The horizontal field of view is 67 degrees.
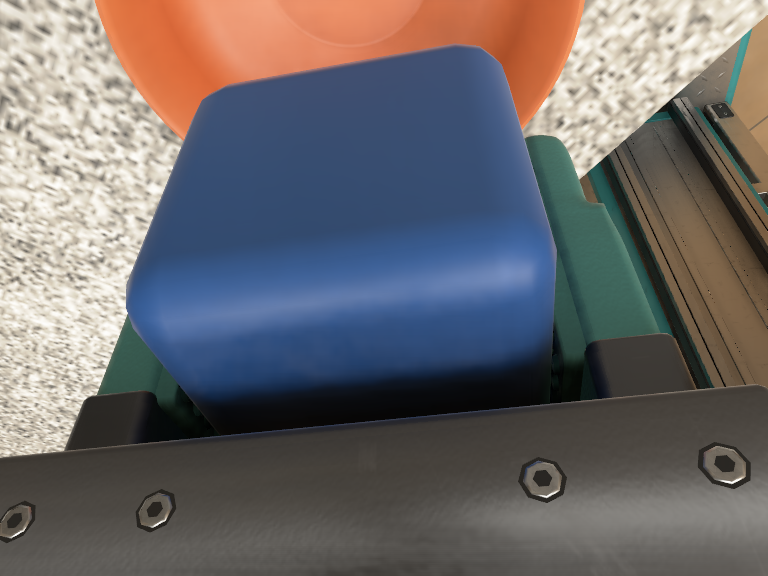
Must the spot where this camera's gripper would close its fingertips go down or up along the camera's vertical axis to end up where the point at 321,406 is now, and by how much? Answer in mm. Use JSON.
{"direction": "down", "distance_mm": 29}

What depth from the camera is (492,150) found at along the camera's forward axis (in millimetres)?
73

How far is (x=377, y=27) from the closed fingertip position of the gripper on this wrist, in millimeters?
136

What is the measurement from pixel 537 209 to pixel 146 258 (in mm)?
48

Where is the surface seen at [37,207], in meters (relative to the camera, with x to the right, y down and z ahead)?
(-0.183, -0.043, 0.308)

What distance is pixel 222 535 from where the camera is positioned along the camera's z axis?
0.06 m

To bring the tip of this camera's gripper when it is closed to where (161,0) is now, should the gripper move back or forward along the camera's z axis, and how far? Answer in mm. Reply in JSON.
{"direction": "forward", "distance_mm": 70}

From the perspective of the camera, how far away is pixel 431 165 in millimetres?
73

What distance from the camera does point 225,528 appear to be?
0.06m

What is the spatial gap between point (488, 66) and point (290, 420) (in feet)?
0.20

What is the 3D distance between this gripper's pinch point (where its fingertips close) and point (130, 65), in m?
0.12

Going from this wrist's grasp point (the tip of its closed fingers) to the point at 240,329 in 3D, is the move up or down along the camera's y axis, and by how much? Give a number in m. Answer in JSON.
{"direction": "down", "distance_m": 0.018}

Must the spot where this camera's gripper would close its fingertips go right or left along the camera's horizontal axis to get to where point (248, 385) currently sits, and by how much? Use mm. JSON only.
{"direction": "left", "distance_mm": 18}

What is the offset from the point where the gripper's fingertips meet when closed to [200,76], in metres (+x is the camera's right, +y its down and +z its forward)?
(-0.069, -0.067, 0.089)

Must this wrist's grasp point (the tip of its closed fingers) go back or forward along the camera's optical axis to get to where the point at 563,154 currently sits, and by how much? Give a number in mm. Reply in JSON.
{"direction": "back", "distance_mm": 24}

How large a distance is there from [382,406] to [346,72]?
2.07 inches

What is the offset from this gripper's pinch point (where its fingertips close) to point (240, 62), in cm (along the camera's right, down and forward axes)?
(-5.7, -7.6, 10.0)

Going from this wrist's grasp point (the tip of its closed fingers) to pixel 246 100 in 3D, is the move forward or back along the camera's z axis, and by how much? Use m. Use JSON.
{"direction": "back", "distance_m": 0.038}

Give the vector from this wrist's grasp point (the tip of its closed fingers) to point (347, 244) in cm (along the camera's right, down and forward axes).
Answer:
(-0.4, 0.8, -6.4)

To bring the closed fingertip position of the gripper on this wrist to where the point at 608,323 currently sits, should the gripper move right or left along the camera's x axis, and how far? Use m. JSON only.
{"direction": "right", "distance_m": 0.031}
